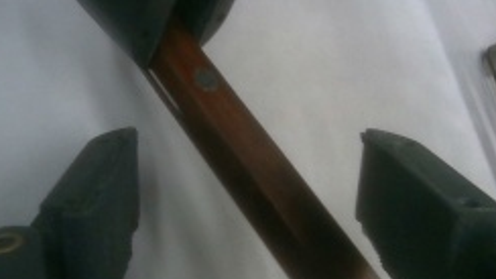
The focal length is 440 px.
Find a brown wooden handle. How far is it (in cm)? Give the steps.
Pixel: (318, 257)
Edges: (235, 199), (287, 160)
Apparent size = sqrt((287 - 235)^2 + (199 - 160)^2) = 65 px
Physical size ≈ 1.4 cm
Distance from the camera = focal length * physical size / apparent size = 440 * 1.4 / 65 = 9.5 cm
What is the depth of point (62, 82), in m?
0.118
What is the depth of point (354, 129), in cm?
16.0
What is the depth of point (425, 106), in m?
0.182
